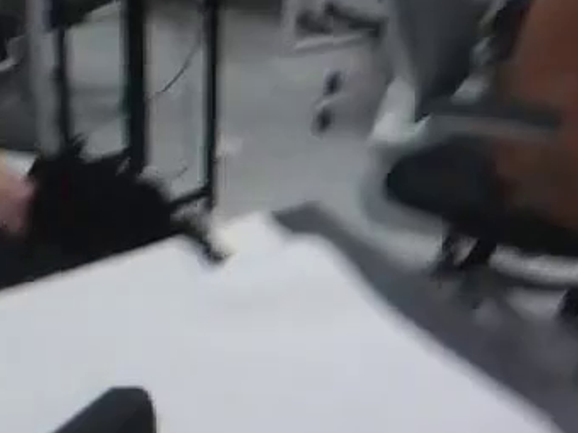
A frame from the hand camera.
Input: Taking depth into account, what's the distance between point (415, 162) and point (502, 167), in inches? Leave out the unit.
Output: 8.9
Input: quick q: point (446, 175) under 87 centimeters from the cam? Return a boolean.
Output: False
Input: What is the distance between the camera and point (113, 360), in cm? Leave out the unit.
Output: 66.7
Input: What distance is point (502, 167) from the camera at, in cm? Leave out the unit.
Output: 154.5
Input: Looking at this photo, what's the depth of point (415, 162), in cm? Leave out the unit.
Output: 172.2
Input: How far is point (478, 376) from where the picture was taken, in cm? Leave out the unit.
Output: 66.2
